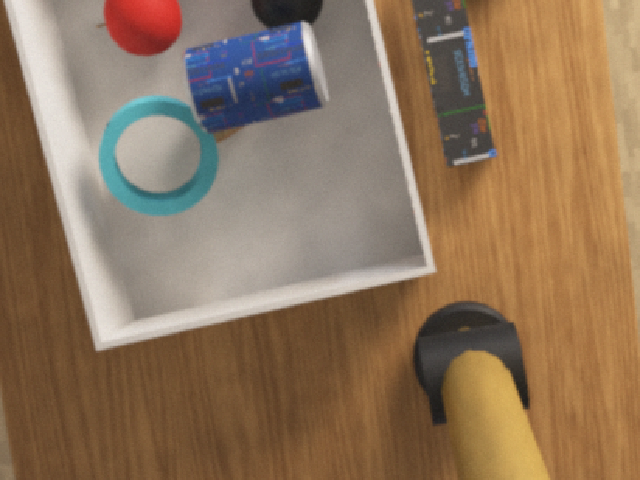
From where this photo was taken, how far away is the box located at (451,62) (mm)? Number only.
987
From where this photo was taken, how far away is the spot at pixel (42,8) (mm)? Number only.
1010
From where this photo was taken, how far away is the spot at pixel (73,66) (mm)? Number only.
1048
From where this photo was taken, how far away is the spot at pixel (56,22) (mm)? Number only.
1043
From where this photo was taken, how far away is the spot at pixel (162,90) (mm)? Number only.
1044
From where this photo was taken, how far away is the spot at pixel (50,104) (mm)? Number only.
964
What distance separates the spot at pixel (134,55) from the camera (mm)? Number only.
1043
